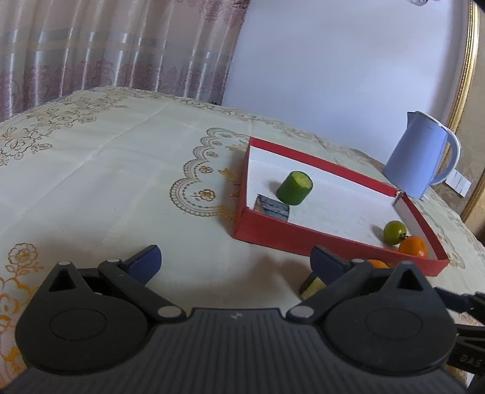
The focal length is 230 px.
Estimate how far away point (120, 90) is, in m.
0.528
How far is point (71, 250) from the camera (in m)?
0.128
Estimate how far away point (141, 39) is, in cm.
70.4
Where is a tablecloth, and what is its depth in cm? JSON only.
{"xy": [106, 170], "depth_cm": 22.3}
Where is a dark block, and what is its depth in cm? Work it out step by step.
Pixel: (272, 208)
Edges: (255, 201), (288, 214)
Apparent size = sqrt((288 - 255)^2 + (214 - 201)^2) = 35 px
Real size ≈ 3.1 cm
Depth = focal length * real size / apparent size = 230 * 3.1 / 35 = 20.4 cm
